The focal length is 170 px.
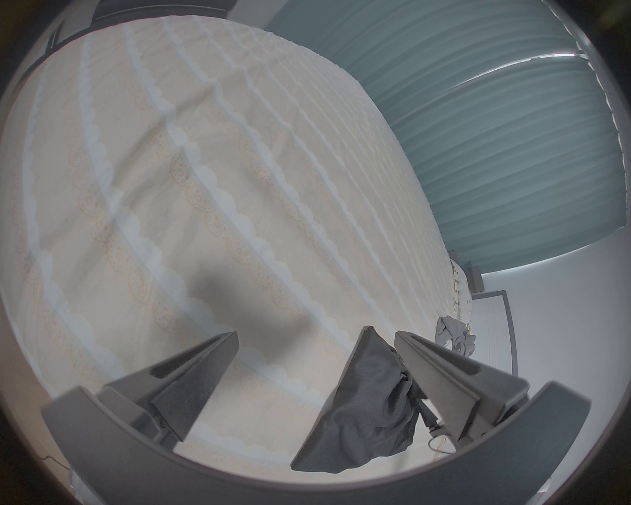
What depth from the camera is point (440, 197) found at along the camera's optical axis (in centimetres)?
121.1

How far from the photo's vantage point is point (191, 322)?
102mm

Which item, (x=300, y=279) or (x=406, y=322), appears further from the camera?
(x=406, y=322)

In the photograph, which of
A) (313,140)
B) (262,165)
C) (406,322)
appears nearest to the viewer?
(262,165)

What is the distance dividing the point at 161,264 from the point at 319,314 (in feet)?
0.511

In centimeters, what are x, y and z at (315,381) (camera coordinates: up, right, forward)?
(-13.9, 0.2, 15.7)

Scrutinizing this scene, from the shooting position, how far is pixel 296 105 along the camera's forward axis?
0.248m

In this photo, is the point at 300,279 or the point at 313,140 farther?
the point at 313,140

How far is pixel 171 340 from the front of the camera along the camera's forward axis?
88 mm

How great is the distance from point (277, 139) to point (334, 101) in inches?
13.22

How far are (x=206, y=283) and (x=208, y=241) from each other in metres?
0.034

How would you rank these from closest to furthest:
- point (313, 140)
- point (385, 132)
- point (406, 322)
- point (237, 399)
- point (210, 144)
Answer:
1. point (237, 399)
2. point (210, 144)
3. point (313, 140)
4. point (406, 322)
5. point (385, 132)

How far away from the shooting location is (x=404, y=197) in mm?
543

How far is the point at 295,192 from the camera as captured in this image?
7.78 inches

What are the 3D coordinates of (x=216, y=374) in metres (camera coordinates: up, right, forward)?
(-0.060, -0.048, 0.066)

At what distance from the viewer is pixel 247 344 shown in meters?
0.125

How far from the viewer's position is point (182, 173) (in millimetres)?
115

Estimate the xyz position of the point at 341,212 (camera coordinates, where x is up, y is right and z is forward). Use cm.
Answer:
(6.1, 4.2, 25.2)

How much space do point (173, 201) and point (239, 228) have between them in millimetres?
61

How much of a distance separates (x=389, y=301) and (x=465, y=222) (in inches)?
60.67

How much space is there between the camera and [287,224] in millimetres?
182

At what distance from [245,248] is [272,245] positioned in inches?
1.07

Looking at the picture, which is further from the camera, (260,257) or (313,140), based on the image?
(313,140)
